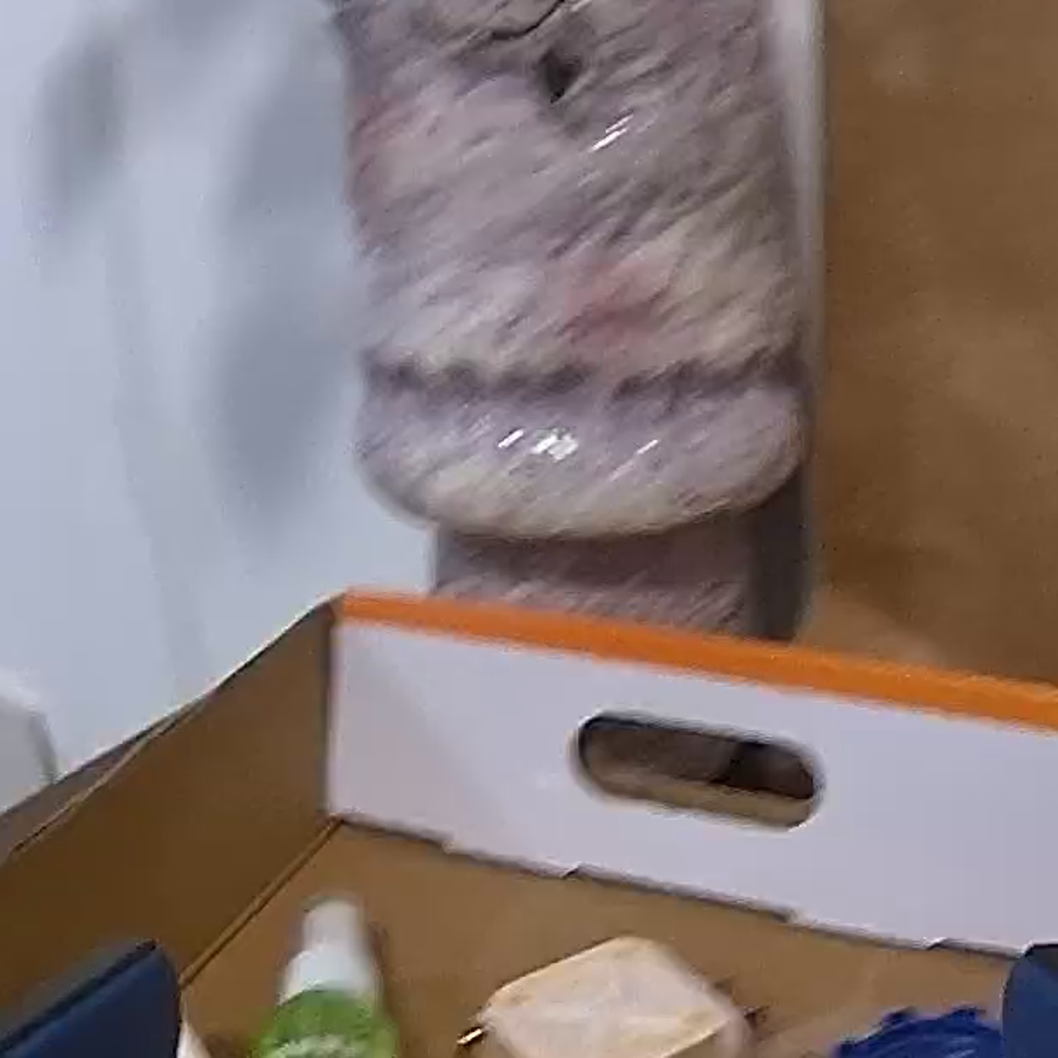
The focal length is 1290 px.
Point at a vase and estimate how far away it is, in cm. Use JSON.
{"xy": [568, 164], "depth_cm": 30.0}
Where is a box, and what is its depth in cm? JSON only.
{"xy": [404, 756], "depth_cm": 36.9}
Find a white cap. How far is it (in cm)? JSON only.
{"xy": [337, 943], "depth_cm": 29.7}
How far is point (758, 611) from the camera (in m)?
0.415
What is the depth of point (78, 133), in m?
0.578
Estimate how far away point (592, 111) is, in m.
0.296
